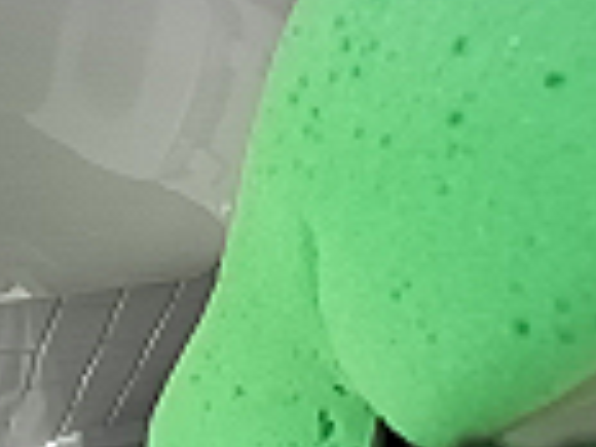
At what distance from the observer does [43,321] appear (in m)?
0.619

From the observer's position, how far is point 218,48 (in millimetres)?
333

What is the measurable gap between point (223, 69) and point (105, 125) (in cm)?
9.2

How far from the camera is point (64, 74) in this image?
0.298 m

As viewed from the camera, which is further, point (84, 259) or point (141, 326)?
point (141, 326)

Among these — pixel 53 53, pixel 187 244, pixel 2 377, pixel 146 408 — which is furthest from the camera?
pixel 146 408

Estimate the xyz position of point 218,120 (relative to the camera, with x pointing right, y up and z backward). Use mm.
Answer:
(-60, 78, -347)

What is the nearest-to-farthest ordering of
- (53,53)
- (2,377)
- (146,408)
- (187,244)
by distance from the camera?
(53,53), (187,244), (2,377), (146,408)

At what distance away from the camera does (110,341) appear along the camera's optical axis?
0.713 m

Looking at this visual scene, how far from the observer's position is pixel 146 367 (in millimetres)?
802

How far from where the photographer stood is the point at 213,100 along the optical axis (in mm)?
342

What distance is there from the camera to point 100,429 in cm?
84.0

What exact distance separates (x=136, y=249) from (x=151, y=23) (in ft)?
0.561

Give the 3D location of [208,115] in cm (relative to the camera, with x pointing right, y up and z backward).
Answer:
(-6.7, 8.1, -34.3)

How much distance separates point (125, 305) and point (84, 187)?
1.300 feet

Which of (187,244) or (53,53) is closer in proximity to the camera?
(53,53)

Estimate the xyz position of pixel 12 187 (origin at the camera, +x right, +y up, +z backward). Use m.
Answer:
(-0.187, 0.024, -0.310)

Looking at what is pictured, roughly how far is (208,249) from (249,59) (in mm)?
166

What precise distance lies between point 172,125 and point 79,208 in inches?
3.48

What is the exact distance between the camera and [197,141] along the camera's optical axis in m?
0.346

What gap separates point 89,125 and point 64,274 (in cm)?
12.5

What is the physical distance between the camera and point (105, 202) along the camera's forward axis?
0.340 metres

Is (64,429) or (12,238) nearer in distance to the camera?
(12,238)
